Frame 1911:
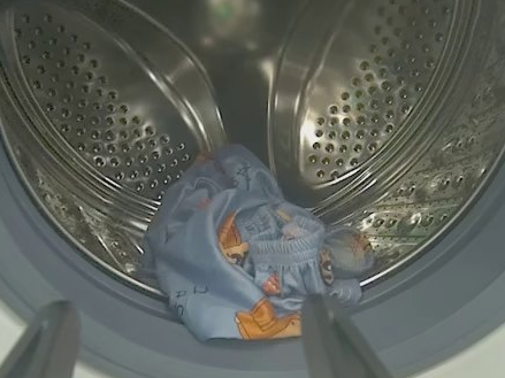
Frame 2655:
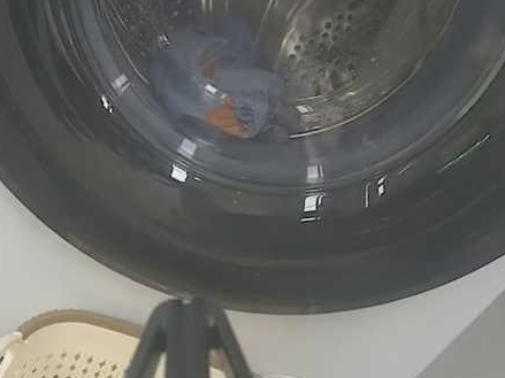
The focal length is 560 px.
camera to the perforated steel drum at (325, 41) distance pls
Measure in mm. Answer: 404 millimetres
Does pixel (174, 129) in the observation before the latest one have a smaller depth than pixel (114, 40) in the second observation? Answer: Nope
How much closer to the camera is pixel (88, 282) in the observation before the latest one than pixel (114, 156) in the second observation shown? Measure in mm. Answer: 87 millimetres
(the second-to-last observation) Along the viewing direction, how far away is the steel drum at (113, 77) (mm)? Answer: 600 millimetres
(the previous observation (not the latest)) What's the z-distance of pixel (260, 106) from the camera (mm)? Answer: 615 millimetres
